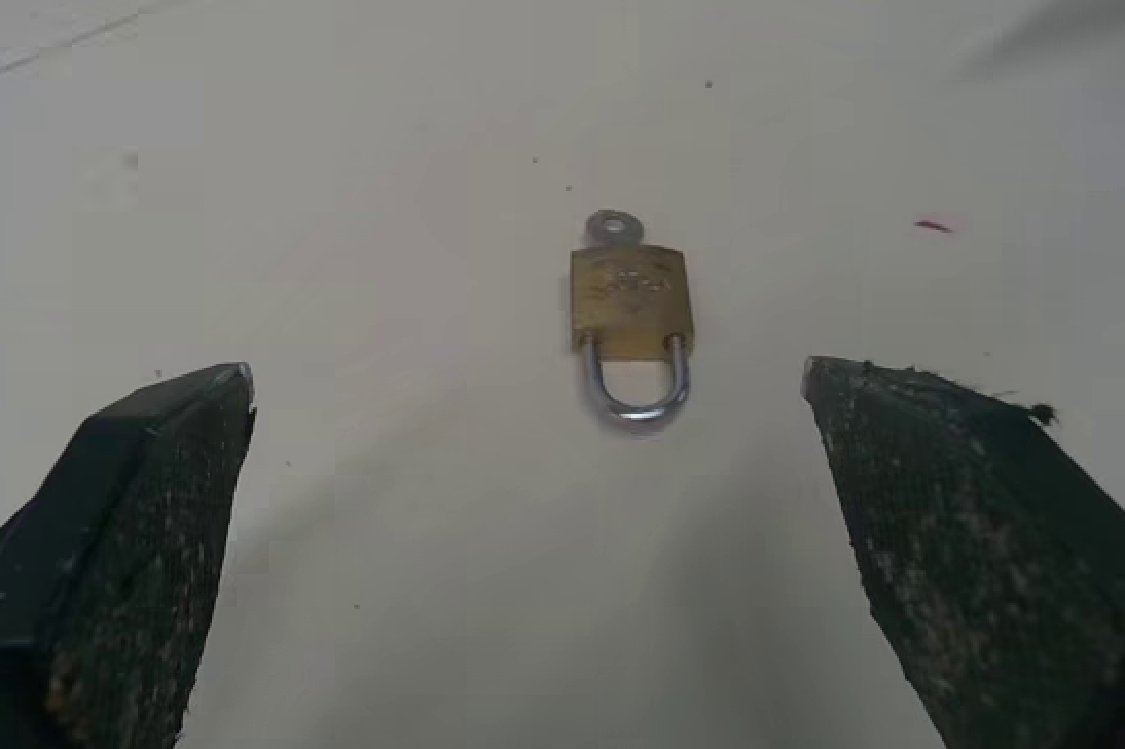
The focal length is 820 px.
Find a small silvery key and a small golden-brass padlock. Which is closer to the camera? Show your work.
Small silvery key: pixel (615, 229), depth: about 19.1 cm
Small golden-brass padlock: pixel (632, 301), depth: about 16.5 cm
Compare the depths: 16.5 < 19.1
Closer to the camera: small golden-brass padlock
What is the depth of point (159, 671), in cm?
7.1
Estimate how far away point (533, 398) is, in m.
0.164
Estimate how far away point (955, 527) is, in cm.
7.2
